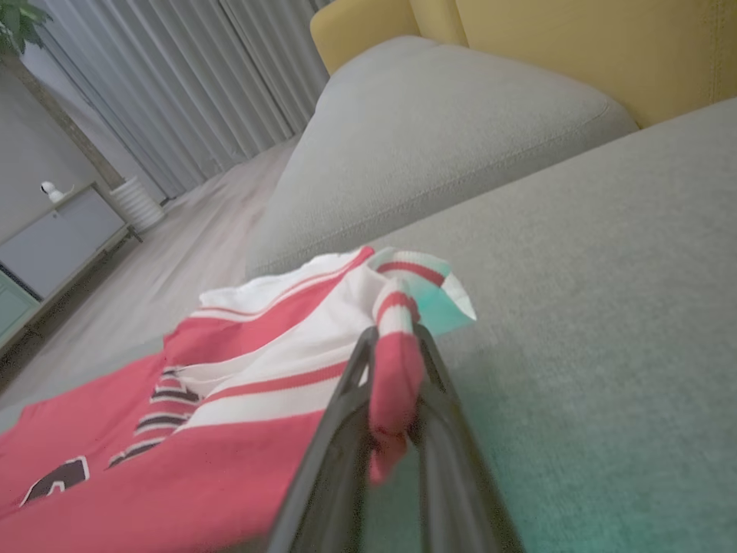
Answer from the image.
Need the farther of the spot at pixel [708, 453] and the spot at pixel [23, 283] from the camera.
[A] the spot at pixel [23, 283] [B] the spot at pixel [708, 453]
A

Need the farther of the spot at pixel [462, 57] and the spot at pixel [163, 233] from the camera.
[A] the spot at pixel [163, 233] [B] the spot at pixel [462, 57]
A

Need the farther of the spot at pixel [632, 286] and the spot at pixel [99, 210] from the camera.
[A] the spot at pixel [632, 286] [B] the spot at pixel [99, 210]
B

